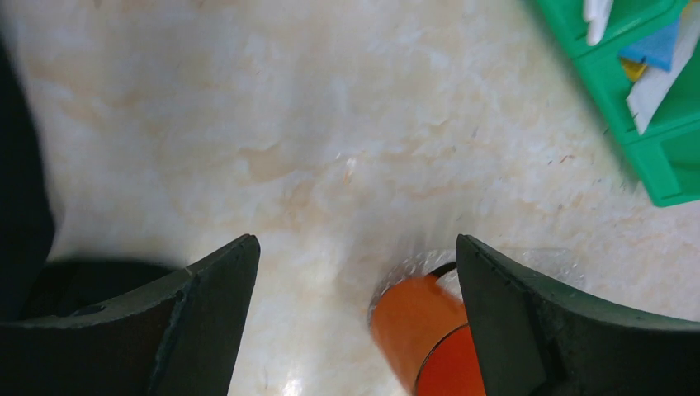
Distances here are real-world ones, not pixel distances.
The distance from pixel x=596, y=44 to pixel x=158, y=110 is 32.8 cm.
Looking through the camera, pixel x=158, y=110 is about 22.8 cm away.
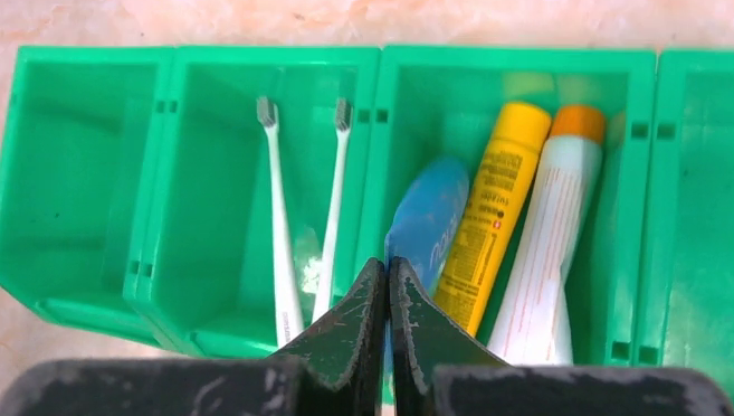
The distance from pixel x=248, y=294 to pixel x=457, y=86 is 19.5 cm.
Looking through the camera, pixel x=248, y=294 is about 33.1 cm away.
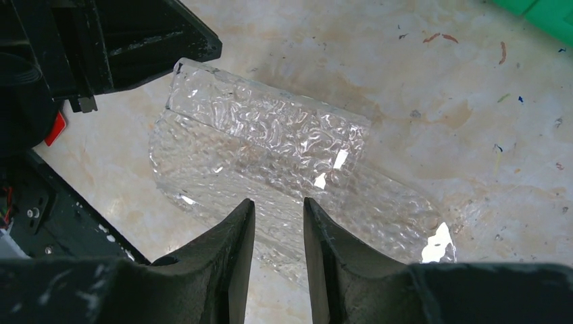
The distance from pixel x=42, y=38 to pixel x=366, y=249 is 14.2 cm.
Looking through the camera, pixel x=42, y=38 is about 11.3 cm away.
